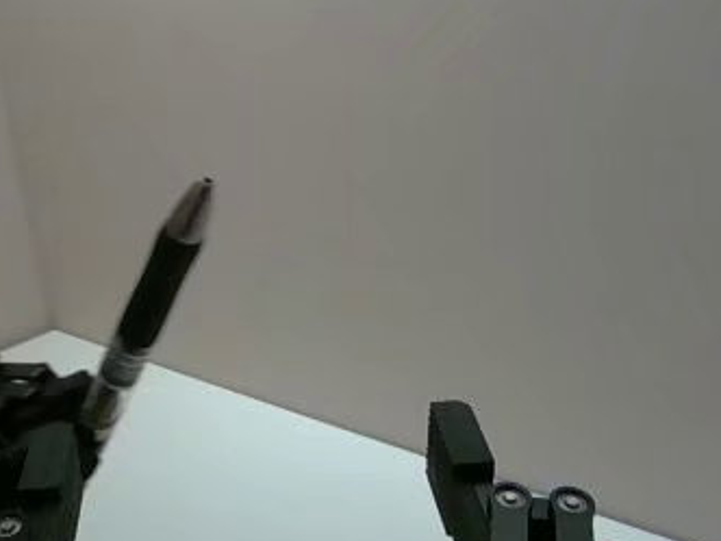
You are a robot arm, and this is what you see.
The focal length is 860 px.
the depth at pixel column 246, row 94 in inches? Answer in JSON. -> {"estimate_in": 26.7}
the depth at pixel column 552, row 389 in inches? Answer in JSON. -> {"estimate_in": 23.5}
the depth at pixel column 481, row 398 in inches? Answer in JSON. -> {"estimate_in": 25.1}
the depth at pixel column 146, row 177 in inches? Answer in JSON. -> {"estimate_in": 31.5}
the depth at pixel column 170, row 114 in inches? Answer in JSON. -> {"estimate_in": 29.3}
